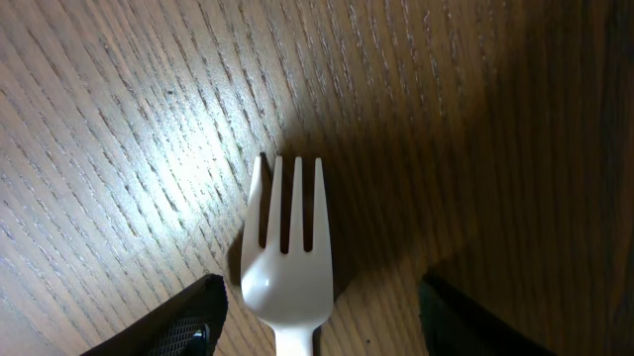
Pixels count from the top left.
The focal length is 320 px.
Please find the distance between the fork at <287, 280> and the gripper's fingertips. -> 1.4cm.
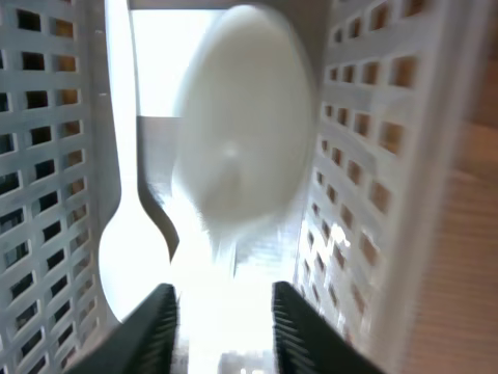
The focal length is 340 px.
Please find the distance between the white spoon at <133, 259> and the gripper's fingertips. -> 8.4cm.
